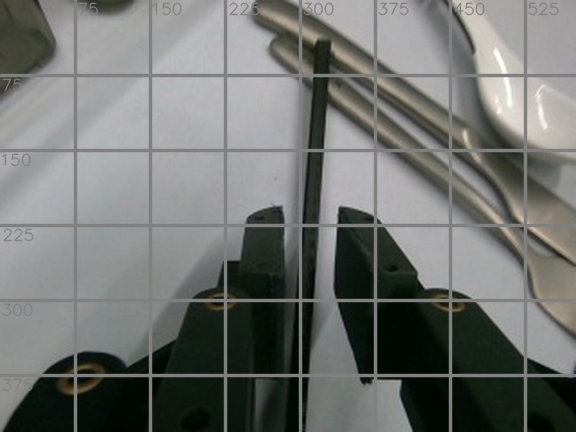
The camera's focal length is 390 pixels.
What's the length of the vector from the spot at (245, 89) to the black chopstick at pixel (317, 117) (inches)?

Approximately 1.3 in

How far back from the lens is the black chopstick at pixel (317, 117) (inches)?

Approximately 5.7 in

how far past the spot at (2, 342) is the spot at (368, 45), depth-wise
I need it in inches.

Approximately 3.1 in

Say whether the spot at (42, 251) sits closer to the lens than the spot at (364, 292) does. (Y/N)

N

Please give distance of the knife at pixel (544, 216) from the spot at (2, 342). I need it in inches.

Approximately 6.8 in

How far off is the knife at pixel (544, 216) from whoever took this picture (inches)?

Approximately 5.5 in

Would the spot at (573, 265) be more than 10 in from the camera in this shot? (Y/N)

N

